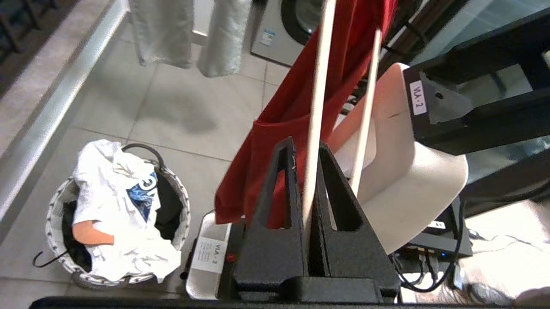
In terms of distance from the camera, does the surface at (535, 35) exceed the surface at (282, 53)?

No

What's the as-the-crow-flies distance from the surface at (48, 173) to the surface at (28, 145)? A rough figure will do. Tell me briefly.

Going straight from the surface at (48, 173) to the surface at (28, 145) covers 17 cm.

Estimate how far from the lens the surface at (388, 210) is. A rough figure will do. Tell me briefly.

Seen from the camera, the surface at (388, 210) lies at a depth of 30 cm.

